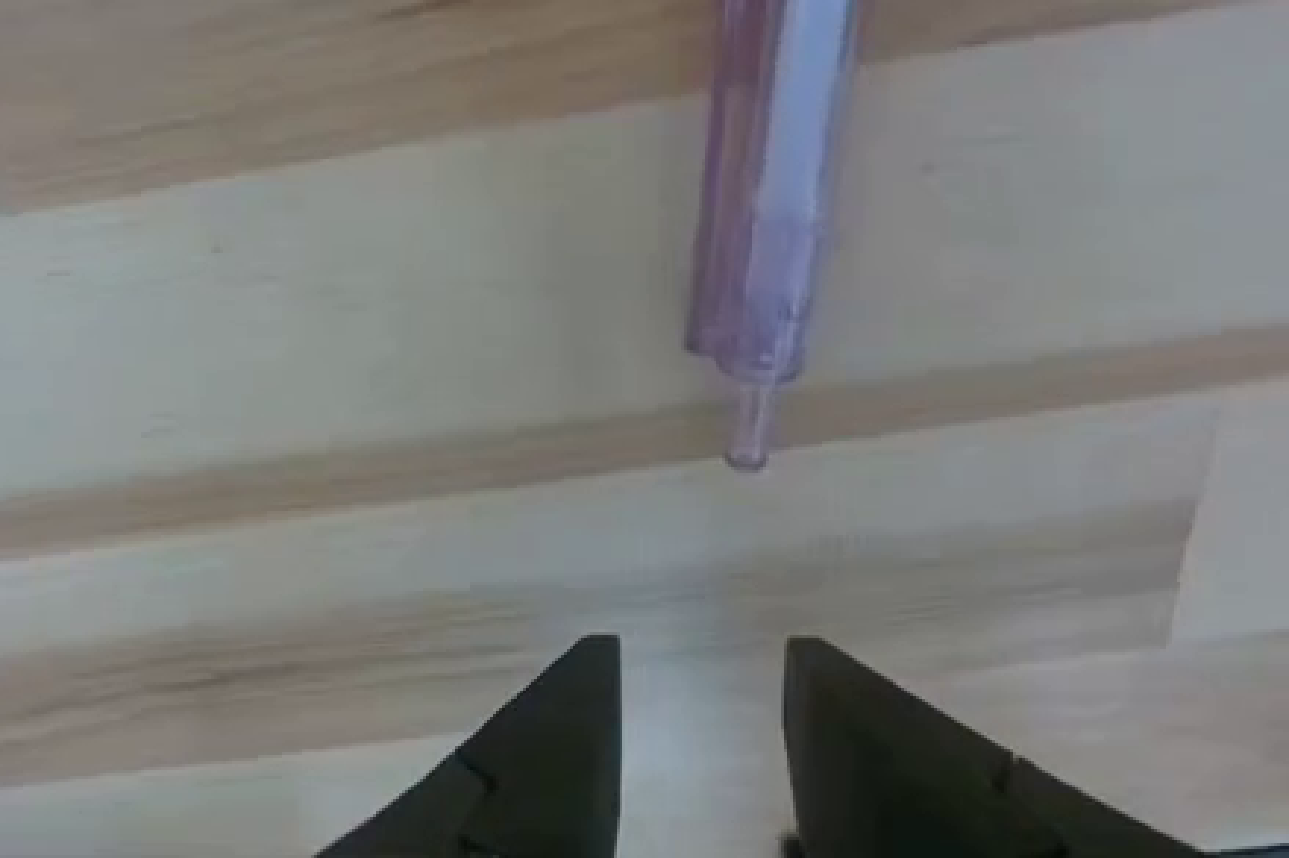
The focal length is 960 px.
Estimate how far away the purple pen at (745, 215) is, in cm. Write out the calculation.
Physical span: about 1.4 cm
Opposite edges: (698, 211), (827, 222)
Apparent span = sqrt((827 - 698)^2 + (222 - 211)^2) = 129 px
Distance from the camera = focal length * physical span / apparent span = 960 * 1.4 / 129 = 10.4 cm
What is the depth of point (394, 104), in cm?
9.8
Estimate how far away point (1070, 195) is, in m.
0.104
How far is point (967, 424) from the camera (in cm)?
12.1
